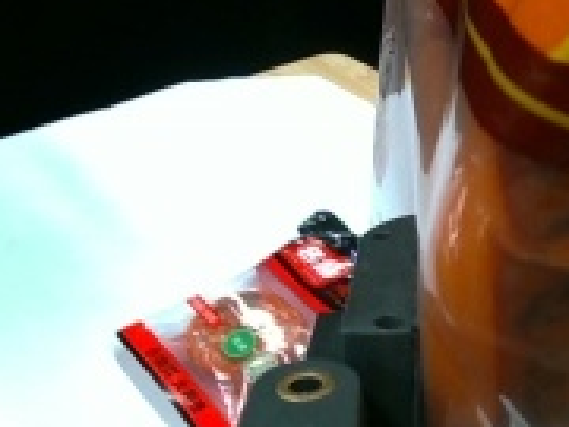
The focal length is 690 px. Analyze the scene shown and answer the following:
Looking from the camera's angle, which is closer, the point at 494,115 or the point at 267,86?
the point at 494,115

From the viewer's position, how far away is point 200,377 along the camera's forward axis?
0.363m

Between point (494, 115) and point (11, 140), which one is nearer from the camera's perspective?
point (494, 115)

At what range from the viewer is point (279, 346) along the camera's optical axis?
36.7 cm

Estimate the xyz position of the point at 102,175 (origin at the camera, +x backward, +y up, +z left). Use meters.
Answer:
(-0.570, 0.029, 0.135)

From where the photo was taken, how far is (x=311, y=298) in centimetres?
40.2

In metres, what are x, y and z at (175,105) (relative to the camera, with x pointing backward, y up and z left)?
(-0.662, 0.097, 0.095)

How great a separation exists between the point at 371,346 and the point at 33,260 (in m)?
0.439

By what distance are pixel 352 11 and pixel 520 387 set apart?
1.563m

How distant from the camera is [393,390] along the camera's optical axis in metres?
0.080

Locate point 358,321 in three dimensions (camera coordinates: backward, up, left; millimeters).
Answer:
(-84, -13, -9)

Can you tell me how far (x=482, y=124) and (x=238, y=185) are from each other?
0.481m

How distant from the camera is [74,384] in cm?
39.2

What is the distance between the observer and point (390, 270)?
9.6 cm

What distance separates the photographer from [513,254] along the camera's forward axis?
0.059m

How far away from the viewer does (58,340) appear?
1.383 feet

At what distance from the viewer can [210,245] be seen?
48.0 cm

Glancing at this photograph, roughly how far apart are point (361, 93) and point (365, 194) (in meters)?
0.185

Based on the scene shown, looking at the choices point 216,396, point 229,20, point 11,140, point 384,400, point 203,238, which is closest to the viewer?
point 384,400

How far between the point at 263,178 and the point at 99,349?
0.612 ft

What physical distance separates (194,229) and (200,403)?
0.166 meters

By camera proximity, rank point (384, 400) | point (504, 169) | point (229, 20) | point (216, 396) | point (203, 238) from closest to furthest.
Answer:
1. point (504, 169)
2. point (384, 400)
3. point (216, 396)
4. point (203, 238)
5. point (229, 20)

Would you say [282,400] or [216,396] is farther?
[216,396]
